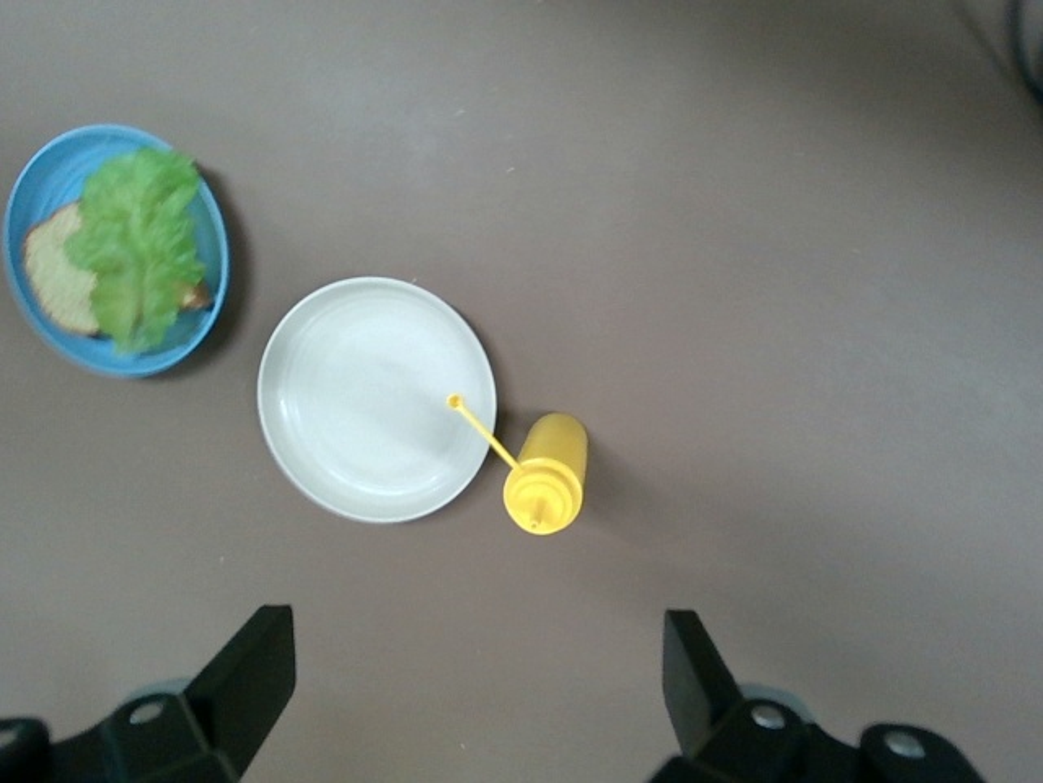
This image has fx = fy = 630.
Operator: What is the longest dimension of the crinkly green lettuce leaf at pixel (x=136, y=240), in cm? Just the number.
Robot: 15.4
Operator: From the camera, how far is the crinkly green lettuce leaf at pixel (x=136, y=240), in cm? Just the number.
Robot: 49.0
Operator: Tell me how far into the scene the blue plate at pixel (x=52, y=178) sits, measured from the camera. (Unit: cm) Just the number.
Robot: 52.0
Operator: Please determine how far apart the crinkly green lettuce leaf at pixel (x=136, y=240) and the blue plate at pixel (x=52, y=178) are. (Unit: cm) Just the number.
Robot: 11.0
